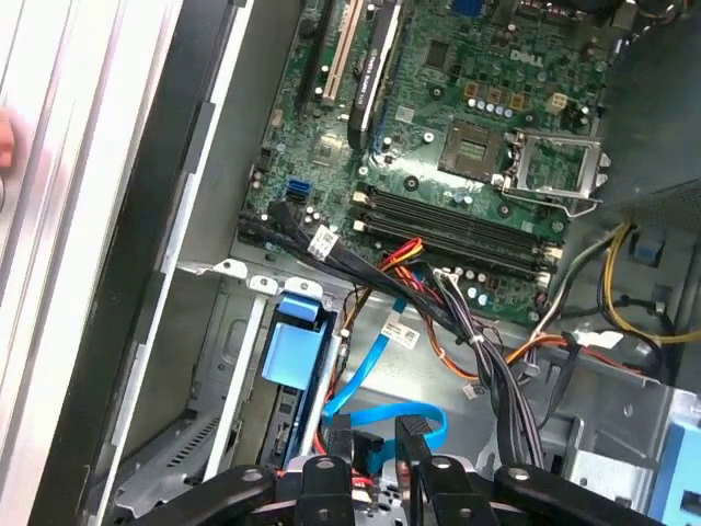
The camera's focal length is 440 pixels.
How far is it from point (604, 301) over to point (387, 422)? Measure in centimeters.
18.6

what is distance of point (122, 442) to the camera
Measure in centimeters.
18.5

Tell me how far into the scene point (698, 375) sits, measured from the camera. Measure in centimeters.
30.2

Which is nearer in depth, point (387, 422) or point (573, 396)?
point (573, 396)

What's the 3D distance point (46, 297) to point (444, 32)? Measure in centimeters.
38.9

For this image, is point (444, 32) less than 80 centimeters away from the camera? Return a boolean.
True

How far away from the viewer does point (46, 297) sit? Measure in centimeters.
35.8

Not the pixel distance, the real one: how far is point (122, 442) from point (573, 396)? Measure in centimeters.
24.6

